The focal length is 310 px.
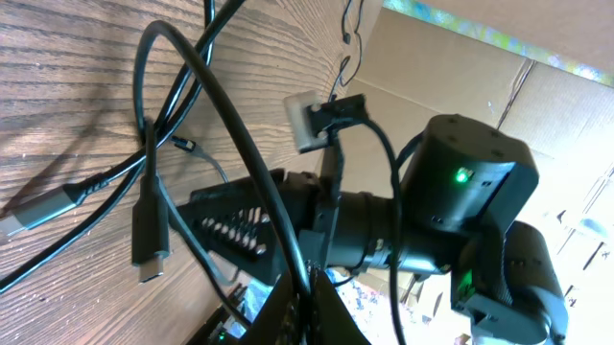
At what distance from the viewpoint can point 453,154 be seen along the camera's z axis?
7.06 inches

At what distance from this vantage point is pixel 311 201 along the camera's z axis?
0.197 meters

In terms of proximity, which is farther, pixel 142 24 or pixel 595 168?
pixel 595 168

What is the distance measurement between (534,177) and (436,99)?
781 mm

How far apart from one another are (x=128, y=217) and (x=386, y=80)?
0.838 metres

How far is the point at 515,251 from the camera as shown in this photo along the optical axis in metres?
0.219

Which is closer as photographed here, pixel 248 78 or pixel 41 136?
pixel 41 136

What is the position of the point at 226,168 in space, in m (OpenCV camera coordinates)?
(-0.087, -0.005, 0.336)

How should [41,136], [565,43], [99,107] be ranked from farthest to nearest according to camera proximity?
[565,43] → [99,107] → [41,136]

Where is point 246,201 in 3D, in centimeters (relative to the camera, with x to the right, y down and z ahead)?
(-3.8, 1.8, 19.2)

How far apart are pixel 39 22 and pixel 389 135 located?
88.8 cm

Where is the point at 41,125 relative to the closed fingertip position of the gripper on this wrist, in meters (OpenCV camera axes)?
(-0.112, -0.054, 0.035)

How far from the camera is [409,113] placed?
912 mm

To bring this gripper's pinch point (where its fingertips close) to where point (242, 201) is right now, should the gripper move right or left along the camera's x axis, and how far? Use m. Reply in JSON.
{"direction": "left", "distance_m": 0.040}

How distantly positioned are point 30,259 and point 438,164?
8.84 inches

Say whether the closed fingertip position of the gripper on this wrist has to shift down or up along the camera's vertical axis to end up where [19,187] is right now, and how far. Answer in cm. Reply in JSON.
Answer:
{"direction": "up", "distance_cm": 2.7}

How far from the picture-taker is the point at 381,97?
3.016ft

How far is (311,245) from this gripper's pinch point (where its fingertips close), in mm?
93

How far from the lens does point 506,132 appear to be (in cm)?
87.4

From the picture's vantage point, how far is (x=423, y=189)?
201mm

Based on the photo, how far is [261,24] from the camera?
0.891 feet

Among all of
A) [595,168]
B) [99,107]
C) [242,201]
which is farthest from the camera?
[595,168]

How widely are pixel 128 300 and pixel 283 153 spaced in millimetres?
331

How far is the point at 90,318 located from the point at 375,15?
876 millimetres

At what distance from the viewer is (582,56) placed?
2.574 ft

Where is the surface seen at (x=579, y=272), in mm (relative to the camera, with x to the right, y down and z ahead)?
(788, 289, 894)

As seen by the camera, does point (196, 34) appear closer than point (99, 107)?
No
